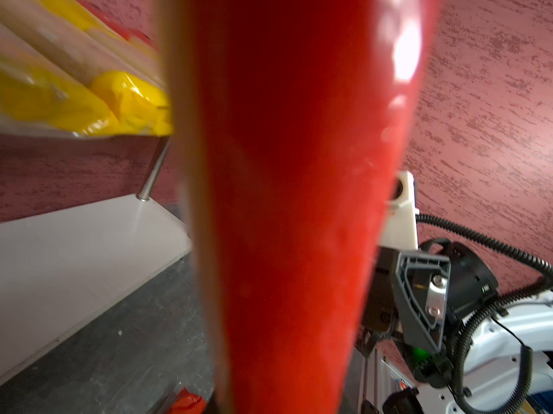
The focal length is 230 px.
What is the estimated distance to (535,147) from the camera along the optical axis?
539 millimetres

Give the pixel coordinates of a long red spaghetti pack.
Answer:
(289, 215)

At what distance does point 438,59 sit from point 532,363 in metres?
0.628

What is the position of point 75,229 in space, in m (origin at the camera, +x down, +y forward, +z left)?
(0.037, 0.411, 0.352)

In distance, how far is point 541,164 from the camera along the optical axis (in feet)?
1.766

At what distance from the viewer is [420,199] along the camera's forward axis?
0.641 metres

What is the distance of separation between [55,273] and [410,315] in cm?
44.3

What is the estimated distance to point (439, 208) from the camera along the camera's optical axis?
625 millimetres

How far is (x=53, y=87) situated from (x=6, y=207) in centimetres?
54.2

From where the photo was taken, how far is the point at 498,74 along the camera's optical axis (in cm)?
55.1

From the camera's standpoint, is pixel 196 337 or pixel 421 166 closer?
pixel 196 337

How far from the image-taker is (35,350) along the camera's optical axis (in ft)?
0.855

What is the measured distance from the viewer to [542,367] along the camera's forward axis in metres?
0.295

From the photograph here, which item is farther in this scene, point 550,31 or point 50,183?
point 550,31

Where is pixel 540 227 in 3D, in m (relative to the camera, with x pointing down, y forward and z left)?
(0.045, 0.550, -0.628)

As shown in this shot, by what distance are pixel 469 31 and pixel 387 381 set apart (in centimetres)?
86.7

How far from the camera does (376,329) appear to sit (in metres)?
0.190

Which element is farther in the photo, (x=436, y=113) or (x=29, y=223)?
(x=436, y=113)
